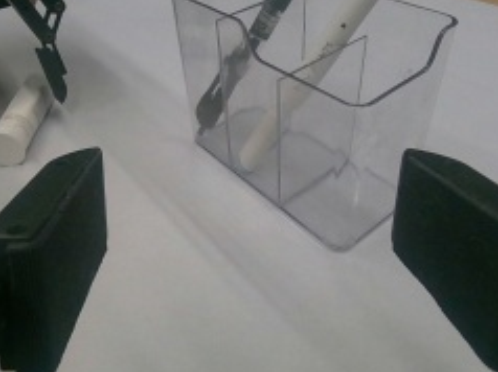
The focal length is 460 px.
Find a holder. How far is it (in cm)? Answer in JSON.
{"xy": [325, 174], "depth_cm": 20.0}
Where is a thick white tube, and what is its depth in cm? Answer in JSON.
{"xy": [7, 141], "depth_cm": 29.1}
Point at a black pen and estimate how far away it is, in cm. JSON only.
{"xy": [208, 111], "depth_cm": 26.3}
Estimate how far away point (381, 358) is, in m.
0.180
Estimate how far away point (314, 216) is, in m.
0.223
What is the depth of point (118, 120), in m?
0.331
